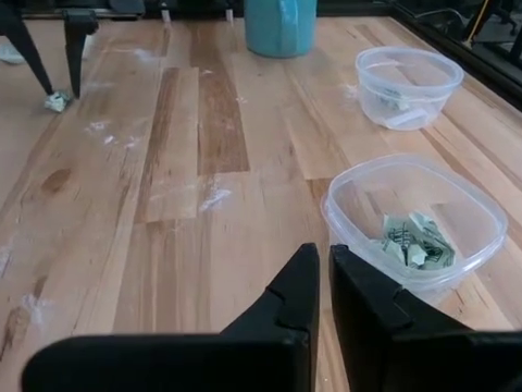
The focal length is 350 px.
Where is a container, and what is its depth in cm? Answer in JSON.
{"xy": [395, 185], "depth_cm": 29.4}
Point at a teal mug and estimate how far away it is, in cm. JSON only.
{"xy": [280, 20], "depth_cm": 45.1}
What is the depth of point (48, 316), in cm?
19.3
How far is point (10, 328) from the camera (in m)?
0.187
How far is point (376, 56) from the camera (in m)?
0.377
